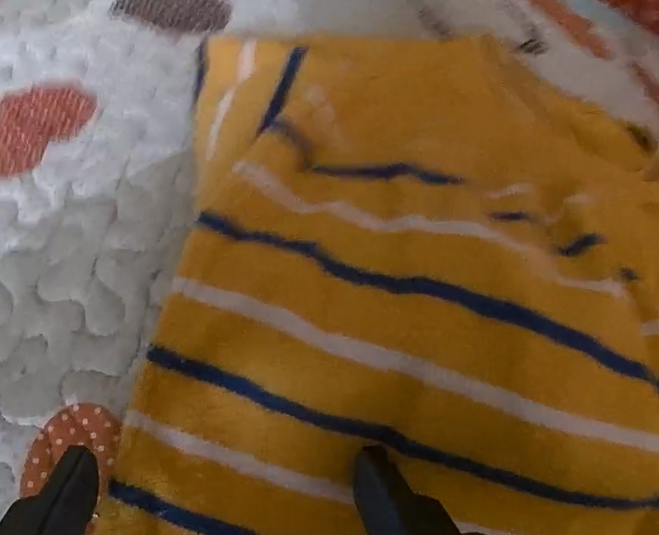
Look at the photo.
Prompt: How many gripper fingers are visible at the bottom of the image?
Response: Two fingers

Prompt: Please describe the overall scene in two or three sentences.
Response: A mustard-yellow garment with navy and pale stripes lies on a light quilted fabric. The quilted fabric is decorated with reddish and dark patches, one of which has white dots. The dark tips of a gripper are visible along the lower edge of the image.

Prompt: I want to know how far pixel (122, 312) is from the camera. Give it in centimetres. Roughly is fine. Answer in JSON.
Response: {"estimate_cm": 14}

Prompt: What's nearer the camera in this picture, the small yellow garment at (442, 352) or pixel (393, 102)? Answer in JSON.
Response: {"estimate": "small yellow garment at (442, 352)"}

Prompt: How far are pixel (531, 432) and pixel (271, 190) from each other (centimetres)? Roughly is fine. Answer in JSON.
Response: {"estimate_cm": 10}

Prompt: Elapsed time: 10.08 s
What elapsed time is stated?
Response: 10.08 s

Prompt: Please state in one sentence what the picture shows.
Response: The picture shows a striped mustard-yellow garment resting on a pale, patterned quilted surface, viewed from above a gripper.

